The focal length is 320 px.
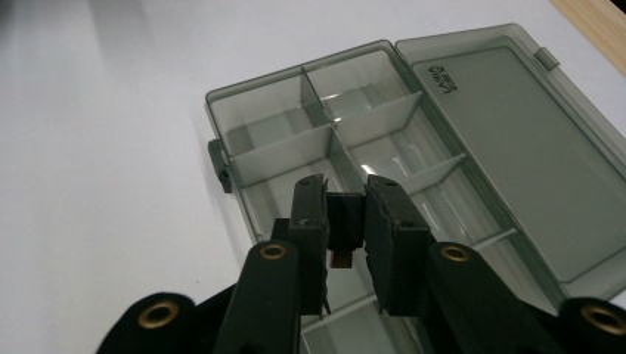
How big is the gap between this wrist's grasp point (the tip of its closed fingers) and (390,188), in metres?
0.03

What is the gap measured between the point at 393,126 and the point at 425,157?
0.03 m

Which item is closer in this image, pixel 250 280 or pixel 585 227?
pixel 250 280

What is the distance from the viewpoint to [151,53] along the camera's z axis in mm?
264

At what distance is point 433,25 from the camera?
286 mm

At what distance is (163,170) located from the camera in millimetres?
222

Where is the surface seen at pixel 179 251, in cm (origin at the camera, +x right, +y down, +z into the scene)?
(-8.3, 4.7, 20.0)

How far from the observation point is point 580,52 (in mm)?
279

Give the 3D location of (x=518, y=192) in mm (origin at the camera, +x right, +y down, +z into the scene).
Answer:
(142, 11, 219)

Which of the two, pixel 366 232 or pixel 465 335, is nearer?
pixel 465 335

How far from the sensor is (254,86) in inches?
8.12

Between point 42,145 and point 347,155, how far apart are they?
21.7 cm

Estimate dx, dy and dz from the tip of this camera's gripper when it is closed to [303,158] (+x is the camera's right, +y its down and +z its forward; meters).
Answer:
(-0.015, -0.019, 0.100)

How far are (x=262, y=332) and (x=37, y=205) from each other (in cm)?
23.9

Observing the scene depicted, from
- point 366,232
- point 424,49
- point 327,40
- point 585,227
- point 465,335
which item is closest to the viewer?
point 465,335

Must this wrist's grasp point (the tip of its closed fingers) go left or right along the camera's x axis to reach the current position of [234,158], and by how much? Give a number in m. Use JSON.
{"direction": "left", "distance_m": 0.053}

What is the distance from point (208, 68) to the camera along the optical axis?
0.26 m

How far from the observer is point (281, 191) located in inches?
8.52

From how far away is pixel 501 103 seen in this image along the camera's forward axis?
0.815 ft

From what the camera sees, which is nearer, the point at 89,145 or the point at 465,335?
the point at 465,335

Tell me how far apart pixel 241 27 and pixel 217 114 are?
0.363 feet

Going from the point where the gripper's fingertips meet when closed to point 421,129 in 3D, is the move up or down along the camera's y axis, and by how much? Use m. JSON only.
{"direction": "up", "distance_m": 0.041}

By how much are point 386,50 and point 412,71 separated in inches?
0.98

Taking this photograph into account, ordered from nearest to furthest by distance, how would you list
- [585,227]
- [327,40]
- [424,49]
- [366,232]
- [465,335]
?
[465,335]
[366,232]
[585,227]
[424,49]
[327,40]

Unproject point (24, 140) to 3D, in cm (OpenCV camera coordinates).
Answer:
(-20.6, -2.6, 22.8)

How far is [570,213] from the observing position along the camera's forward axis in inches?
8.41

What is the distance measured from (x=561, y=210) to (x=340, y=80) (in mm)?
176
